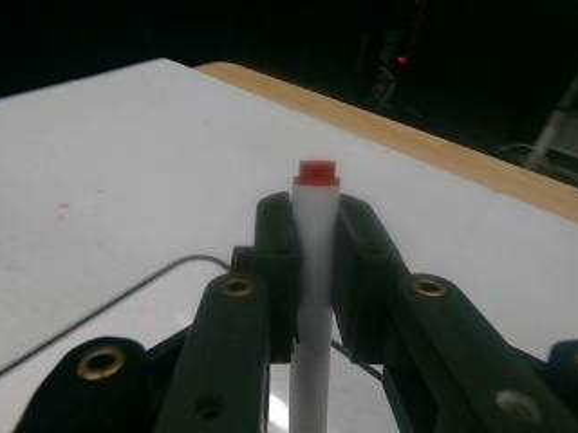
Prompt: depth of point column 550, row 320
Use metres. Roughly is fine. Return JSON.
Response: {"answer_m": 0.21}

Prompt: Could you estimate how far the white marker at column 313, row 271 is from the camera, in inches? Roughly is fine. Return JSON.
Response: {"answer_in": 4}

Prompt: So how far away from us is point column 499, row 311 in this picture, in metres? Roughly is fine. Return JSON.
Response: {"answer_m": 0.21}

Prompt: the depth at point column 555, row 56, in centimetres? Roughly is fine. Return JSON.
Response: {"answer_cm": 129}

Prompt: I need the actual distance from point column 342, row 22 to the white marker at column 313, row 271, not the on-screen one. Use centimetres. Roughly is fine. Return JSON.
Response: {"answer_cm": 152}

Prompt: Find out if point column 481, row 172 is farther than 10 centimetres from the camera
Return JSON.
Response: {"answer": true}

